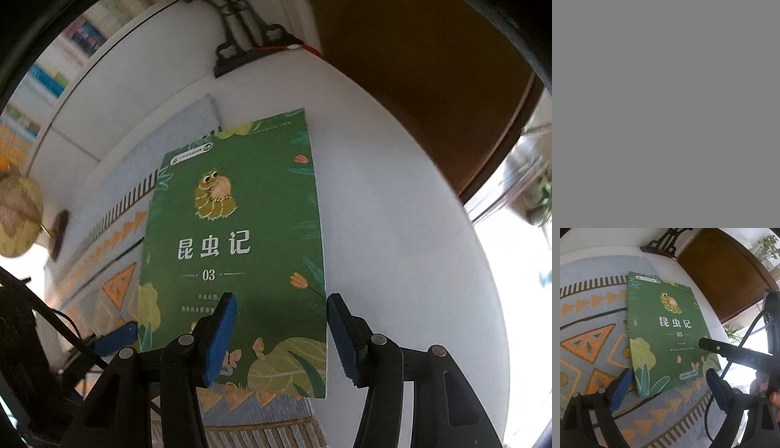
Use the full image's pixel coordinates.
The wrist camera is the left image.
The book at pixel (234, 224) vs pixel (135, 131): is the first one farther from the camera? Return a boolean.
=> false
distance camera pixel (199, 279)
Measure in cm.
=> 15.2 centimeters
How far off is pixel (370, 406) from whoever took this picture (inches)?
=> 1.8 inches
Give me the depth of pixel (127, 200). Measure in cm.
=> 23.6 centimeters
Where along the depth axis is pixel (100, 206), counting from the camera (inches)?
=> 10.4 inches
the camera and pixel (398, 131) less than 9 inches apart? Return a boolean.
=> true
